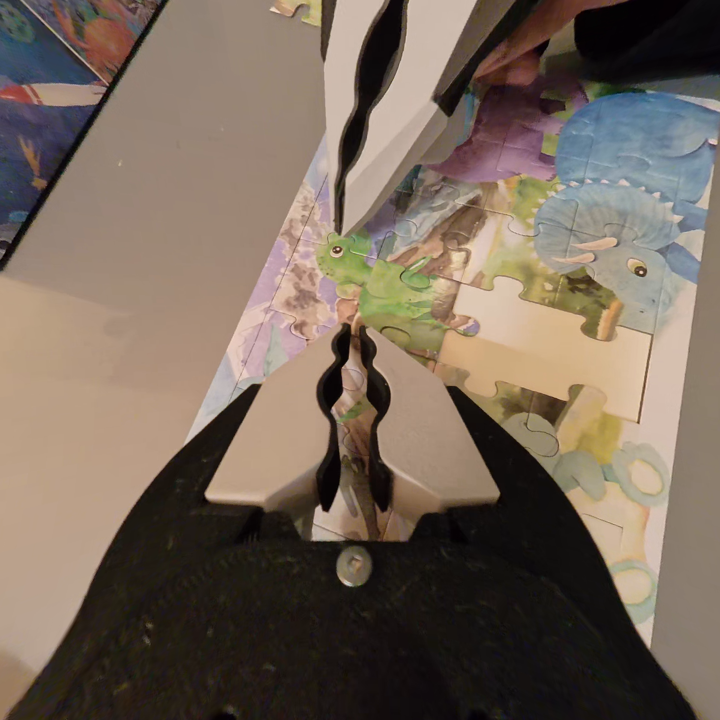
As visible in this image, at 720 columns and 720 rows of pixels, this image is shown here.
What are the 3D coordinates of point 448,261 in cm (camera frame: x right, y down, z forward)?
(4.8, -5.3, 16.3)

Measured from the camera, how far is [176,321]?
0.169 m

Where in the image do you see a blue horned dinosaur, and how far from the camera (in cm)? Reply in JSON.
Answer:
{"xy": [608, 249], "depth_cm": 15.7}

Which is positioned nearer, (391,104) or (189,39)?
(391,104)

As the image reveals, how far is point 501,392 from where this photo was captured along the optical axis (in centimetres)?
14.5

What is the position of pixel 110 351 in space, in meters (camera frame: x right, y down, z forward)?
(-0.138, -0.005, 0.168)

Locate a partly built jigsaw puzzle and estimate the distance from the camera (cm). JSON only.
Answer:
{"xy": [487, 272], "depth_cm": 16.0}

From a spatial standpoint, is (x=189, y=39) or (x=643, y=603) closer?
(x=643, y=603)

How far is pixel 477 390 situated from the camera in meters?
0.147

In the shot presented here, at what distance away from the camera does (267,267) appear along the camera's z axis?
0.564 feet

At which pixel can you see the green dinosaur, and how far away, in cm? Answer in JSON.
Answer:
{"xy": [374, 284], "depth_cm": 16.4}

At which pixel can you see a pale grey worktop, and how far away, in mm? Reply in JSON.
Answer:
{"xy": [117, 350], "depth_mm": 168}

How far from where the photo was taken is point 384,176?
0.125 meters

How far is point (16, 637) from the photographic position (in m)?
0.138

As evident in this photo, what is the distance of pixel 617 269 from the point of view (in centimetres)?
15.4

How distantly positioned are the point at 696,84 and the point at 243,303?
11.44 inches

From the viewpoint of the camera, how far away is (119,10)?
20.9cm

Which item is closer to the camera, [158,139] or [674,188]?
[674,188]

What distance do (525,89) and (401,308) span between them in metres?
0.163

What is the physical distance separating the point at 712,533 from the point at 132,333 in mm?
290

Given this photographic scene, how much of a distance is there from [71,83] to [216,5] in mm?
122
